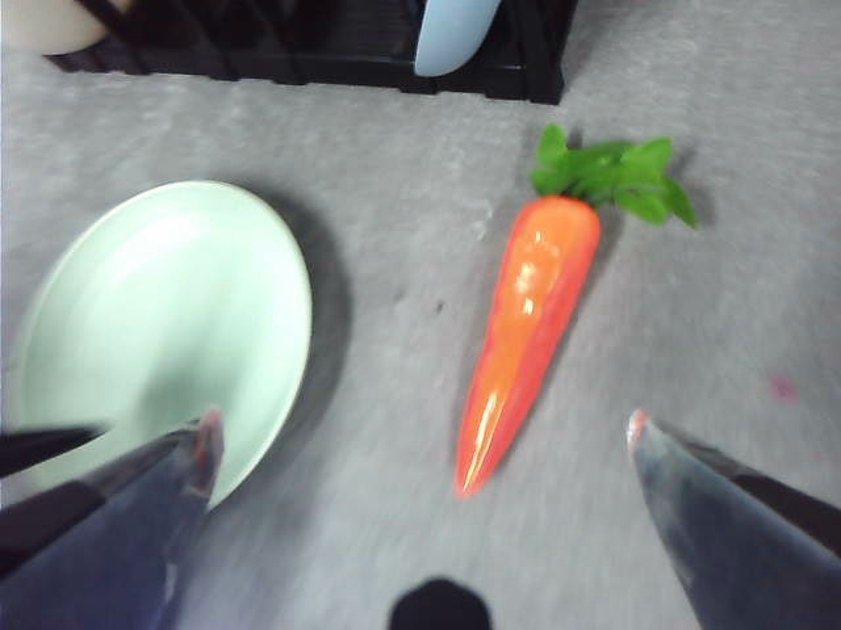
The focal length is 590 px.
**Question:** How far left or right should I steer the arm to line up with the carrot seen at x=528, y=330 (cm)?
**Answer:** 4.3 cm to the right.

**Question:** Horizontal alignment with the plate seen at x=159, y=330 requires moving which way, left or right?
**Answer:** Left.

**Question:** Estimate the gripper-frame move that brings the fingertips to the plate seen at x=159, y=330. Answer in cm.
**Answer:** 16.3 cm to the left, then 6.7 cm down, then 21.6 cm forward.

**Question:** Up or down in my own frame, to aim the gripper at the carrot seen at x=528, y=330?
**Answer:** Down.

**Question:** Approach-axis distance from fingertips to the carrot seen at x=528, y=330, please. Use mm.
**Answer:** About 122 mm.

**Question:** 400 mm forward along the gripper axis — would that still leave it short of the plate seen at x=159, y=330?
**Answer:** No.

